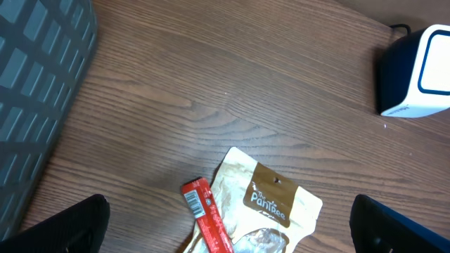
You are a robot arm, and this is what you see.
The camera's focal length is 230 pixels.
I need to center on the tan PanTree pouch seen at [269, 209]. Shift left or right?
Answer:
right
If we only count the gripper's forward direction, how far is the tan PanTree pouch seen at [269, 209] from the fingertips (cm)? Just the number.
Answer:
14.6
